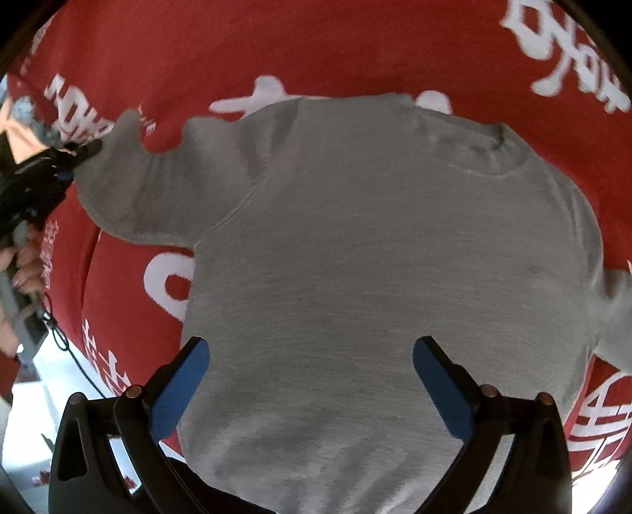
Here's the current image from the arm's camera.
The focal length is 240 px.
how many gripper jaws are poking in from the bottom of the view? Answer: two
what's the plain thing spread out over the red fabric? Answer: a grey long-sleeved shirt
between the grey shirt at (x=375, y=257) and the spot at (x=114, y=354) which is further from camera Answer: spot at (x=114, y=354)
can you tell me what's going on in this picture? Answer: a grey shirt is laid out on red fabric with white lettering, with a gripper's two jaws in front and a hand holding a black device at the left.
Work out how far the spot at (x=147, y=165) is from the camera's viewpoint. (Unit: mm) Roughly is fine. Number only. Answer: 250
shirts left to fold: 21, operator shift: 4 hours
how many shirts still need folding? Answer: 21 shirts
